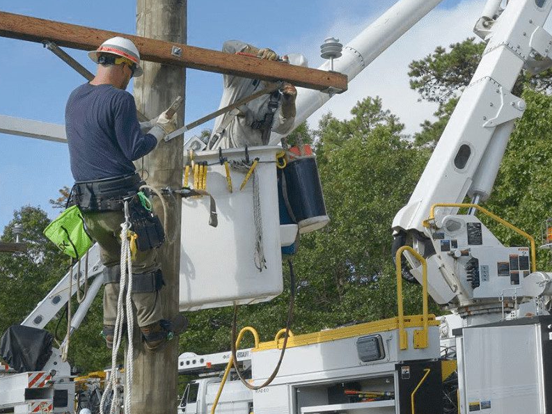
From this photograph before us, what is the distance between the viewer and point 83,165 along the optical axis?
18.3ft

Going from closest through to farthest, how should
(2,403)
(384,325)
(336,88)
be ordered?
(336,88), (384,325), (2,403)

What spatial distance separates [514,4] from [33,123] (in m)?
7.90

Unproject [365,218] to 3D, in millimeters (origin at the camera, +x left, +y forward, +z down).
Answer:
(-2688, 32437, 349)

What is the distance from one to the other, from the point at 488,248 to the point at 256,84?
3434 millimetres

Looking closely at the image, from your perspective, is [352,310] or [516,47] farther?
[352,310]

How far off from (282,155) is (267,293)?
1.10m

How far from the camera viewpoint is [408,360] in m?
8.78

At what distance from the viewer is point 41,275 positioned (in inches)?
1568

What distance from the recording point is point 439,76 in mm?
37845

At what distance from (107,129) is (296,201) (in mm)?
2433

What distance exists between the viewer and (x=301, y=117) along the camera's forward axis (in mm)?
9822

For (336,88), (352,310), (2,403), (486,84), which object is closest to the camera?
(336,88)

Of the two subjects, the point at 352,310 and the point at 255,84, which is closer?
the point at 255,84

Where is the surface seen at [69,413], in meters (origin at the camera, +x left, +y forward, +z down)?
(3.65, 18.82, 3.64)

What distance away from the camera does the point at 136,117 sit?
5371 mm

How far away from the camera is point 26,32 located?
547 centimetres

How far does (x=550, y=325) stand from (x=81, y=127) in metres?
4.16

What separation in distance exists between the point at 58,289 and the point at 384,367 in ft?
43.4

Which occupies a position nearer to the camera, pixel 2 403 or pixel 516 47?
pixel 516 47

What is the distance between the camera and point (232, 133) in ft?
24.5

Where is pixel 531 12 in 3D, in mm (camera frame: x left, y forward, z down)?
(-2680, 11239, -2043)

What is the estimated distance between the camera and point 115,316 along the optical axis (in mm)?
5615
